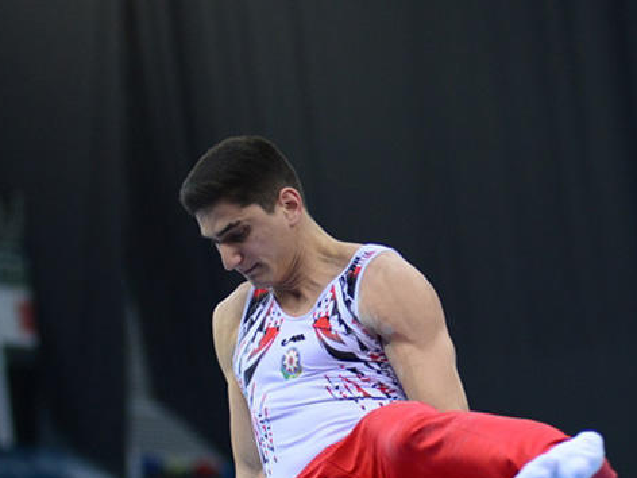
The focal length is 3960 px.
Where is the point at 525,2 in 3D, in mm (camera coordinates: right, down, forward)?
(1167, -1334, 22333)

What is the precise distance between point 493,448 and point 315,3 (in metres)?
17.8

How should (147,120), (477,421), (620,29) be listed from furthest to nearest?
(147,120) → (620,29) → (477,421)

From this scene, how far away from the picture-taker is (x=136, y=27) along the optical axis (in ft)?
85.0

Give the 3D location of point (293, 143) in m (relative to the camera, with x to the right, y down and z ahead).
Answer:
(-0.15, -0.57, 24.00)

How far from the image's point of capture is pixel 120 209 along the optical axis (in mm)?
26694

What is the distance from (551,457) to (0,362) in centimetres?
2670

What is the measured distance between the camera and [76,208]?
92.0 ft

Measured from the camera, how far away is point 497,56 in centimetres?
2265

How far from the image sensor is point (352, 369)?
7.36 meters

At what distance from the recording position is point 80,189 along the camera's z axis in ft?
91.9

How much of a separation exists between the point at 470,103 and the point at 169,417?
6687mm

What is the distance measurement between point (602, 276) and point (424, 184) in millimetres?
1535

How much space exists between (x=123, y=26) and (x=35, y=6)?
328 centimetres

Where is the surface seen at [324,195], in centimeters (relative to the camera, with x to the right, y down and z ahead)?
(4, -26, 2372)

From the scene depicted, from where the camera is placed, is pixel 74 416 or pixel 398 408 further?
pixel 74 416

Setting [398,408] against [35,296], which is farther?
[35,296]

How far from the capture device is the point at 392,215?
921 inches

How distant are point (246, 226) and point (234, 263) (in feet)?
0.28

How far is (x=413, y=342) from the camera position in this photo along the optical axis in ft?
23.5

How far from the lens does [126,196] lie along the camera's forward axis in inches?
1048

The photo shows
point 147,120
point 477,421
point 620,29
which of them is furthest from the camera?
point 147,120

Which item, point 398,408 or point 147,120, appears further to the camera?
point 147,120
